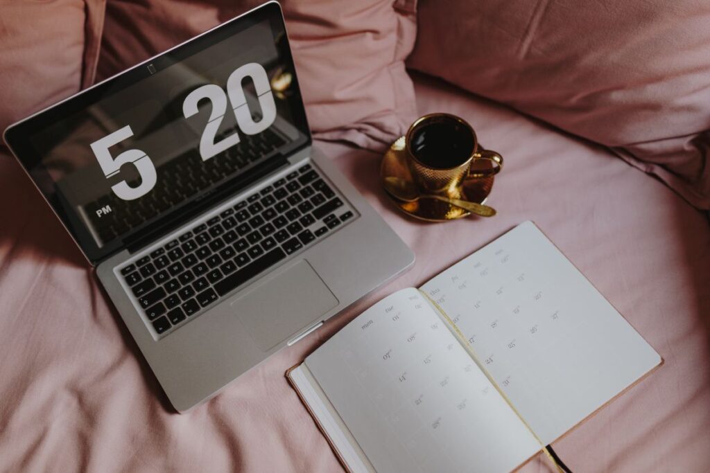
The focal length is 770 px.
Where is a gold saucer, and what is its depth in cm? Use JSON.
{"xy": [433, 206], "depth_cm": 89.3}
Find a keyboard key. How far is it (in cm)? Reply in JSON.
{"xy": [249, 271], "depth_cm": 84.9}
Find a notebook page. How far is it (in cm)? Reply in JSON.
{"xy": [541, 329], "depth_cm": 81.6}
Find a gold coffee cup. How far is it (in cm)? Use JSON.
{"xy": [446, 154], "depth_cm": 88.2}
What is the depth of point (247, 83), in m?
0.833
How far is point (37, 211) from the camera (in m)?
0.897
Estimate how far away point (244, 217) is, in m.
0.876
